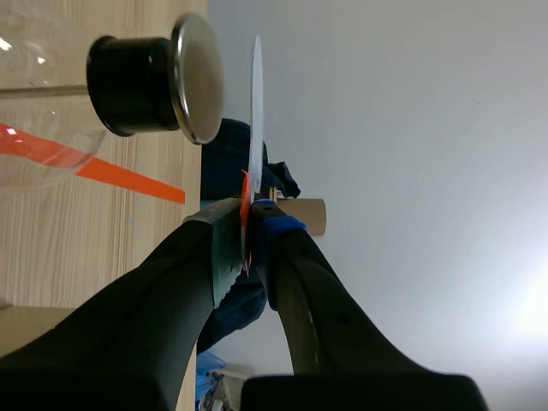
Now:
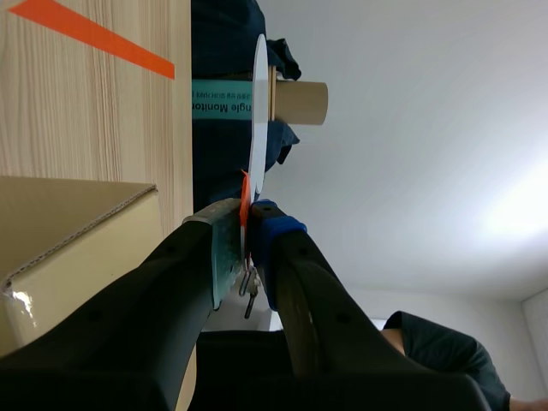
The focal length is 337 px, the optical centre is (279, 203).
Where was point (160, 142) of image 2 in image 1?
hidden
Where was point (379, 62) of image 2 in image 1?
[373, 175]
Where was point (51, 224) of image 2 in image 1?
hidden
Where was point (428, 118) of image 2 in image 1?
[426, 223]
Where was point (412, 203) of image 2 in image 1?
[424, 307]
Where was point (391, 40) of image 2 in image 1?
[381, 157]
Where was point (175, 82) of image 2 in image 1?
[185, 206]
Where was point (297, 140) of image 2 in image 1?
hidden
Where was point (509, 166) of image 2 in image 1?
[516, 266]
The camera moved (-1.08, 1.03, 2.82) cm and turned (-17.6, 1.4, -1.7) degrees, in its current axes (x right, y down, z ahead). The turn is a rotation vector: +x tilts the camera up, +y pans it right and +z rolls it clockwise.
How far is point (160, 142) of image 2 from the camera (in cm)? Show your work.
Match in image 1: hidden, so can't triangulate
Estimated depth ≈ 40.9 cm
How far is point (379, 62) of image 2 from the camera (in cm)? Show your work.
Match in image 1: (373, 175)
Lens distortion: small
Corrected for the turn = (373, 175) rotated by (17.6, -1.4, 1.7) degrees = (373, 68)
Disparity in x = 373 - 379 = -6 px, too small to triangulate
Estimated depth ≈ 98.6 cm
